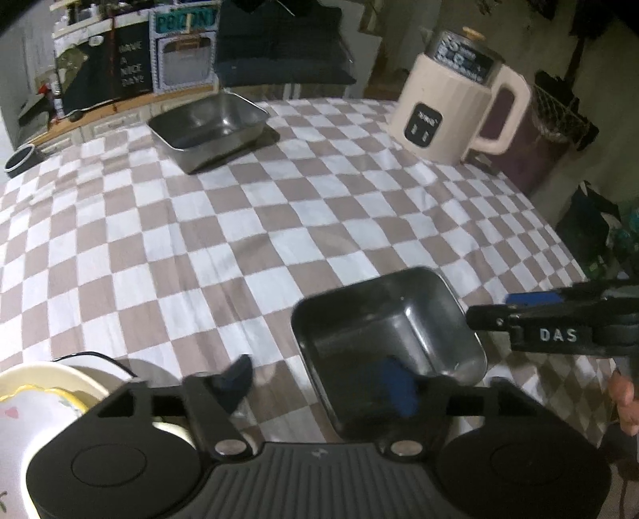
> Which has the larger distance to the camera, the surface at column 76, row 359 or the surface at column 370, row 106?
the surface at column 370, row 106
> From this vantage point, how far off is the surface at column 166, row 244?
~0.252 m
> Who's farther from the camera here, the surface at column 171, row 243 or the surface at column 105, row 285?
the surface at column 171, row 243
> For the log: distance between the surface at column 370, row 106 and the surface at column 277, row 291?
~0.454 m
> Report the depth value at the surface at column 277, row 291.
~0.251 m
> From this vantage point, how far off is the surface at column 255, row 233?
~0.277 m
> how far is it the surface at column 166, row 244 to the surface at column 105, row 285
~0.071 m
